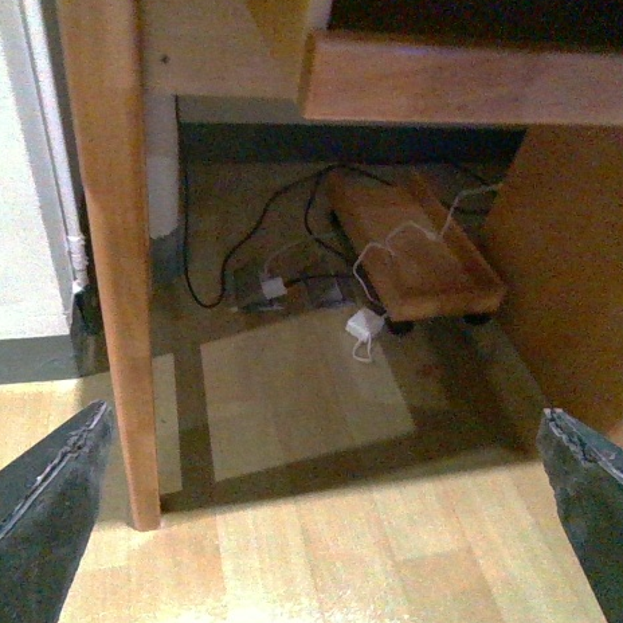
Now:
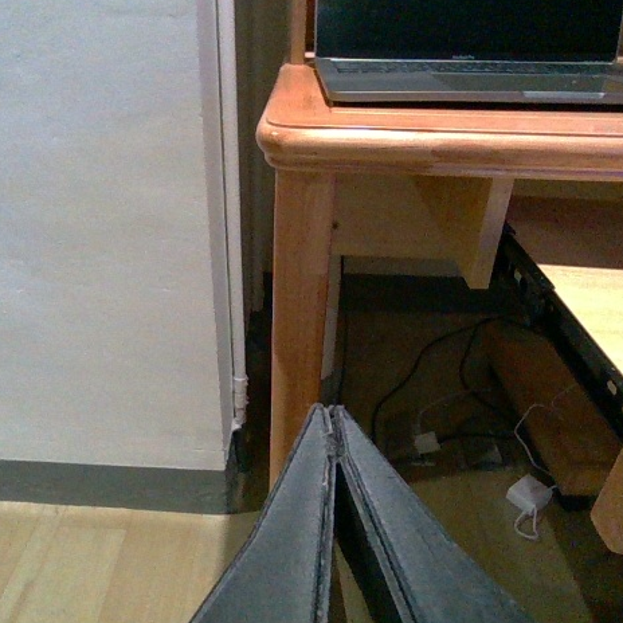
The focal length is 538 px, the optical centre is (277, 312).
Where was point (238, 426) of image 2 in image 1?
[80, 288]
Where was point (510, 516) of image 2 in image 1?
[349, 344]
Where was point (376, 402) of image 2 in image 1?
[225, 254]
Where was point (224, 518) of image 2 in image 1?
[77, 382]
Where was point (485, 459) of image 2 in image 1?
[327, 298]
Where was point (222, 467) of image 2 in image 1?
[66, 331]
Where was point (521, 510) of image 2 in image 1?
[358, 339]
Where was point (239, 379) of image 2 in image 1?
[74, 238]
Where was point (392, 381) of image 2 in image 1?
[239, 233]
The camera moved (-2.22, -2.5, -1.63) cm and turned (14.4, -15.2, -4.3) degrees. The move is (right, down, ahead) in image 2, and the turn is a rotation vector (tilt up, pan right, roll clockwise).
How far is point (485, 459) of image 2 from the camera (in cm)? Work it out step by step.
Match in image 1: (327, 298)
Lens distortion: small
Corrected for the turn = (327, 298) rotated by (-14.4, 15.2, 4.3) degrees = (478, 450)
Disparity in y = 450 - 459 = -9 px, too small to triangulate
Depth by eye ≈ 107.3 cm
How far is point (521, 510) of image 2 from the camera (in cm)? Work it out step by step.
Match in image 1: (358, 339)
Lens distortion: small
Corrected for the turn = (358, 339) rotated by (-14.4, 15.2, 4.3) degrees = (515, 501)
Disparity in y = 501 - 510 = -9 px, too small to triangulate
Depth by eye ≈ 97.1 cm
